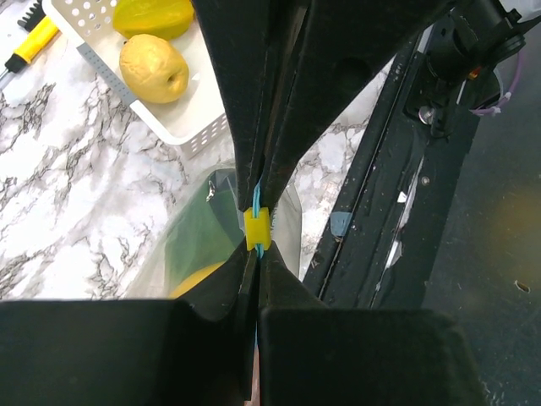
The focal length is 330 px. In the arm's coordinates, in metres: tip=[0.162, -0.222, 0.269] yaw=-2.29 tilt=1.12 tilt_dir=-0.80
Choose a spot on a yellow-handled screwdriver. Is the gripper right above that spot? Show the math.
Yellow-handled screwdriver: at (46, 30)
Where the gripper would land: (258, 248)
Error right in the picture ≈ -0.233 m
Error up in the picture ≈ 0.283 m
Picture right, in the arm's axes = (cos(yaw), sin(yaw)) = (cos(-2.29), sin(-2.29)) = (-0.659, -0.752)
Picture up, in the arm's axes = (-sin(yaw), cos(yaw)) = (0.752, -0.659)
Move = error right × picture right + error up × picture up = -0.233 × (-0.659, -0.752) + 0.283 × (0.752, -0.659) = (0.366, -0.011) m
New position = tip + move = (0.162, -0.222) + (0.366, -0.011) = (0.528, -0.233) m
Distance to move = √(0.366² + (-0.011)²) = 0.366 m
Lined up (within 0.02 m)? 0.366 ≥ 0.02, so no
